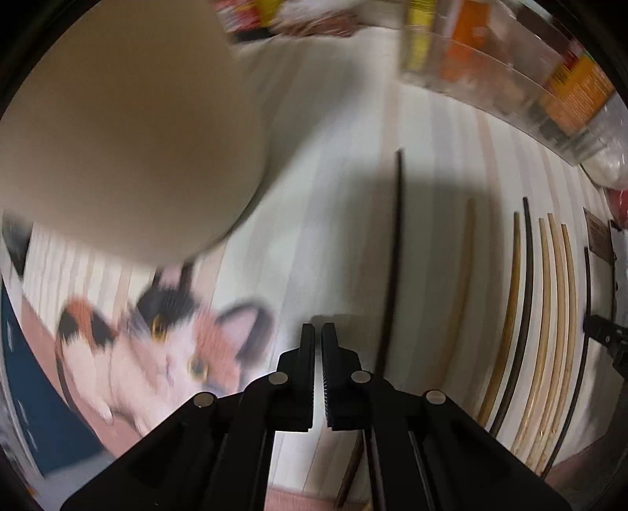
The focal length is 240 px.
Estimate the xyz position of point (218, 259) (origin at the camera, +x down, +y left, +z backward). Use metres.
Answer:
(-0.005, 0.061, -0.141)

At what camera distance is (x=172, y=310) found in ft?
0.46

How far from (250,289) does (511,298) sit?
6.72 inches

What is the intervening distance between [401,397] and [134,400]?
197mm

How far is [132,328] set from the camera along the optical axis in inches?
5.50

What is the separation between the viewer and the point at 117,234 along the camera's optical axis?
0.08 m

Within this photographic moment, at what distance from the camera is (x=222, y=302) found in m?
0.14

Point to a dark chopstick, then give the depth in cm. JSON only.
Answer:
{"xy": [393, 252], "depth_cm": 13.4}

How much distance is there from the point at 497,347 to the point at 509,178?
129mm

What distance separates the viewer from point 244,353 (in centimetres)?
13.1

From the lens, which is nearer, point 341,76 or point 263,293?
point 263,293

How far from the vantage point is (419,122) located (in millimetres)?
148

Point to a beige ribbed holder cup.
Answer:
[130, 130]

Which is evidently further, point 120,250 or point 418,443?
point 120,250

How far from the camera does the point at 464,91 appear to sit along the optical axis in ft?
0.46

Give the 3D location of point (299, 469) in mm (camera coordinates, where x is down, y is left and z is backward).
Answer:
(132, 11, -116)

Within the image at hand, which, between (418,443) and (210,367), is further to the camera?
(210,367)

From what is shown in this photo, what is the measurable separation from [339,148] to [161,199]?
0.378 ft

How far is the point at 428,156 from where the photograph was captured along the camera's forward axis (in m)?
0.14
